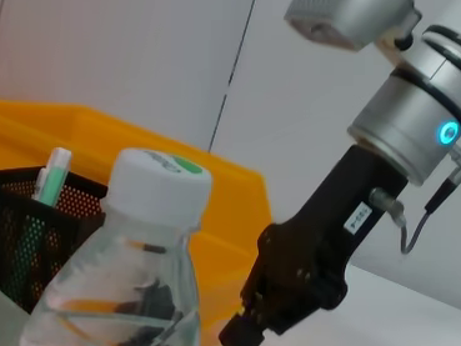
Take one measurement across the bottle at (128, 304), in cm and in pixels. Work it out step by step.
Real size ≈ 4.9 cm
Endpoints: (47, 289), (198, 317)
Size in the image = √((198 - 47)² + (317 - 289)²) = 154 px
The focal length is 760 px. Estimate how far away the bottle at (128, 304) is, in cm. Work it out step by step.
Depth = focal length × real size / size in the image = 760 × 4.9 / 154 = 24.2 cm
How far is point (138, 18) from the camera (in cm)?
72.5
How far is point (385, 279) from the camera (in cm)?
85.5
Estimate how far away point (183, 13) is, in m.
0.793
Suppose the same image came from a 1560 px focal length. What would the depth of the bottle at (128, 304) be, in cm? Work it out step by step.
Depth = focal length × real size / size in the image = 1560 × 4.9 / 154 = 49.6 cm
